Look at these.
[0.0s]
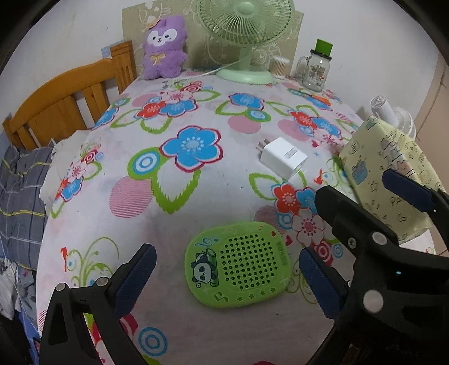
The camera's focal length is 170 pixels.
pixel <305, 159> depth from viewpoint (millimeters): 197
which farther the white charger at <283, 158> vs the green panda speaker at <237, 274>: white charger
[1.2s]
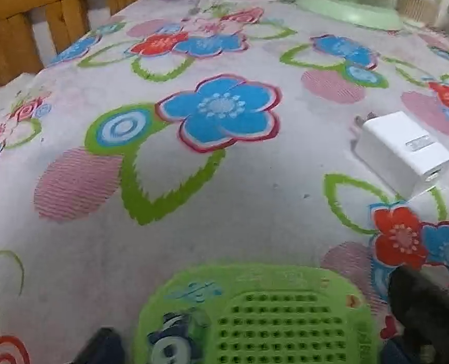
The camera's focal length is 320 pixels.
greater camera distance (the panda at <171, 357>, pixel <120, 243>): pixel <120, 243>
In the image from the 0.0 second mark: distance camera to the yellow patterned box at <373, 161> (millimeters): 158
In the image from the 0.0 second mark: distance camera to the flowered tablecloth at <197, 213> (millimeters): 169
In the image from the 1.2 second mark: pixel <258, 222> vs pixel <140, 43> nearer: pixel <258, 222>
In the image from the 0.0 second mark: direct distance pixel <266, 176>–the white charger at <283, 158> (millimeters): 31
